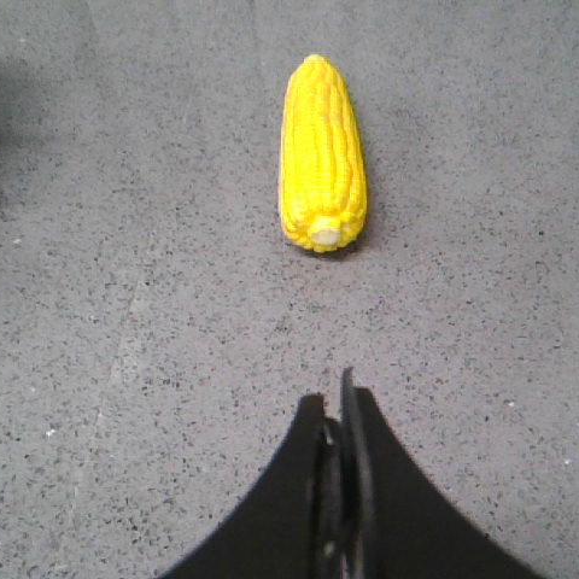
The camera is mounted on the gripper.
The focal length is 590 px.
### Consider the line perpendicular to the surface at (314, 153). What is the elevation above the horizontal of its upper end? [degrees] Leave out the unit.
84

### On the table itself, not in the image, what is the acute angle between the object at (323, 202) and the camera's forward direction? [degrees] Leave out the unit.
3

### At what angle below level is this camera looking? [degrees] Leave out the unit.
52

